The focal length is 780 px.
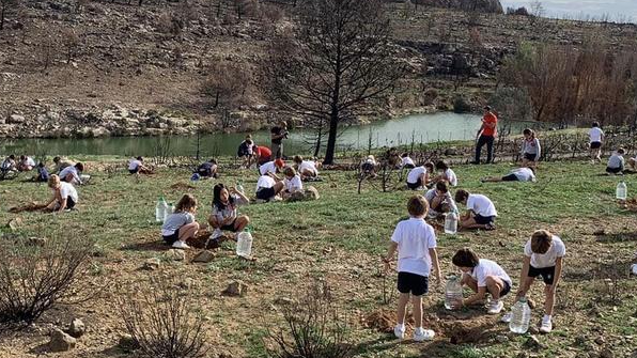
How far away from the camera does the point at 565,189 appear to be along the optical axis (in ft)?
48.8

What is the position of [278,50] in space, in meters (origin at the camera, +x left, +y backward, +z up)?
(1.67, -32.06, 5.29)

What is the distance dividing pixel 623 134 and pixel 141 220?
24129 mm

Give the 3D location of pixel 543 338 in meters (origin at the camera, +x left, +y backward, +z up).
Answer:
(-1.98, -7.06, -1.41)

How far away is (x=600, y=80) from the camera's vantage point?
4274 cm

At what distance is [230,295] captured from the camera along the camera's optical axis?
8111mm

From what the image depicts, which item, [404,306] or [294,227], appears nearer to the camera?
[404,306]

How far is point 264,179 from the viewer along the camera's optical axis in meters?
14.1

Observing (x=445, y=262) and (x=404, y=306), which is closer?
(x=404, y=306)

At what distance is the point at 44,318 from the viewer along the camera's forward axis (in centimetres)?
702

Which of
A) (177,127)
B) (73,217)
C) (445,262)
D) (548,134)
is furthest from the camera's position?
(177,127)

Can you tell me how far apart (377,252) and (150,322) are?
386 cm

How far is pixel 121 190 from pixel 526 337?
1051cm

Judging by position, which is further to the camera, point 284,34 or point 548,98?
point 284,34

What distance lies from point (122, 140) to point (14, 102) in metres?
8.11

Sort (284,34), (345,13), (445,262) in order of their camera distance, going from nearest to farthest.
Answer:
(445,262)
(345,13)
(284,34)

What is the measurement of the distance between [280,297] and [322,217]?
390 centimetres

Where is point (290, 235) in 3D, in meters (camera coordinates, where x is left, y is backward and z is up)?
(0.40, -10.78, -0.78)

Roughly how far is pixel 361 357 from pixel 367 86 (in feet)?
52.0

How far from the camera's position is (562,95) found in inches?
1686

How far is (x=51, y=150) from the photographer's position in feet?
106

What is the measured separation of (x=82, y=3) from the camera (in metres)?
62.0

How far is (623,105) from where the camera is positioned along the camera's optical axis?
1594 inches
